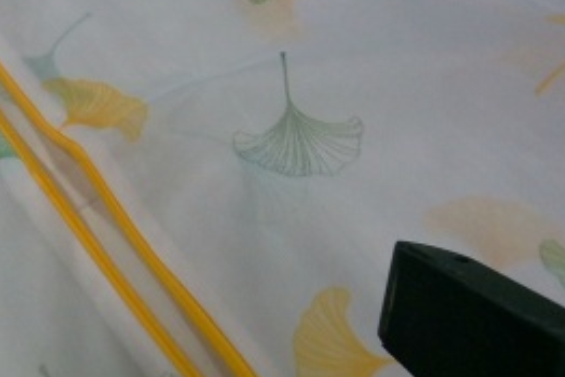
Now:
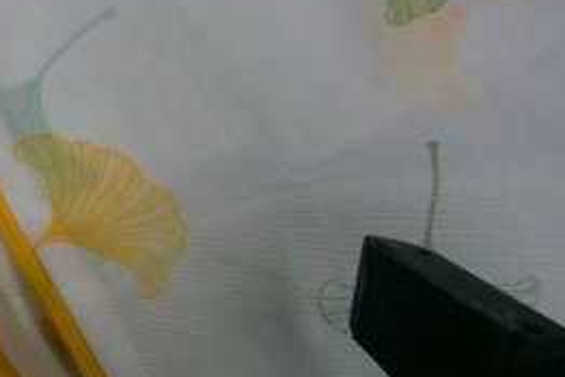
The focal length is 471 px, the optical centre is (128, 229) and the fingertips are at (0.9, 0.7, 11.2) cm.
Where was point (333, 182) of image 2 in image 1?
[229, 79]
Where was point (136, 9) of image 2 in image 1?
[104, 11]
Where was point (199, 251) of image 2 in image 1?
[157, 126]
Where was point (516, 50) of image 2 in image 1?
[327, 9]
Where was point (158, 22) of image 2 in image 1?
[117, 16]
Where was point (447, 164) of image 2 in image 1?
[292, 61]
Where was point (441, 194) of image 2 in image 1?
[289, 75]
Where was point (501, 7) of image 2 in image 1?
out of view
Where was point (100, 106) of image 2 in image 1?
[89, 60]
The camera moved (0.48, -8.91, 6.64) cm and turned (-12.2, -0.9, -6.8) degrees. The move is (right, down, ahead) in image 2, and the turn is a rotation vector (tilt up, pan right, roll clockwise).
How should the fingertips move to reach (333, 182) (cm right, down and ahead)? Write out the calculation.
Same point in image 1: (229, 79)
Lens distortion: small
Without the rotation = (229, 79) rotated by (12.2, 0.9, 6.8) degrees = (272, -27)
Disparity in y = -27 - 182 = -209 px
Pixels from centre = -27 - 229 = -256 px
Depth = (focal length * move down - pixels from centre * move ahead) / disparity = (471 * (-8.91) - (-256) * 6.64) / (-209) = (-4196.61 - (-1699.84)) / (-209) = -2496.77 / (-209) = 11.9 cm
Right of the camera = (x - centre x) * depth / focal length = (333 - 128) * 11.9 / 471 = 5.2 cm
Down from the camera = (y - centre y) * depth / focal length = (182 - 229) * 11.9 / 471 = -1.2 cm
From the fingertips = (right, down, depth) - fingertips = (5.2, -1.2, 11.9) - (0.9, 0.7, 11.2) = (4.3, -1.9, 0.7) cm
Between the fingers? maybe
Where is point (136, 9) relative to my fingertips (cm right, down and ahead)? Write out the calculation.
Same point in image 1: (104, 11)
Lens distortion: small
Without the rotation = (104, 11) rotated by (12.2, 0.9, 6.8) degrees = (145, -127)
Disparity in y = -127 - 9 = -136 px
Pixels from centre = -127 - 229 = -356 px
Depth = (focal length * move down - pixels from centre * move ahead) / disparity = (471 * (-8.91) - (-356) * 6.64) / (-136) = (-4196.61 - (-2363.84)) / (-136) = -1832.77 / (-136) = 13.5 cm
Right of the camera = (x - centre x) * depth / focal length = (136 - 128) * 13.5 / 471 = 0.2 cm
Down from the camera = (y - centre y) * depth / focal length = (9 - 229) * 13.5 / 471 = -6.3 cm
From the fingertips = (right, down, depth) - fingertips = (0.2, -6.3, 13.5) - (0.9, 0.7, 11.2) = (-0.7, -7.0, 2.3) cm
Between the fingers? no
